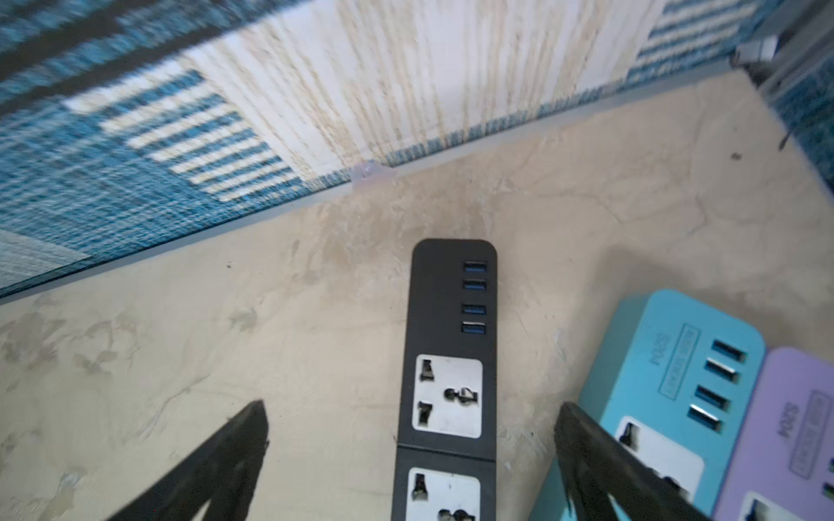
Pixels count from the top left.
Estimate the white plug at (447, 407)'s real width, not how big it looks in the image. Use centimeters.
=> The white plug at (447, 407): about 3.6 cm.
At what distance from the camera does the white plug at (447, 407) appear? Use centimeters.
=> 15.1 cm, roughly.
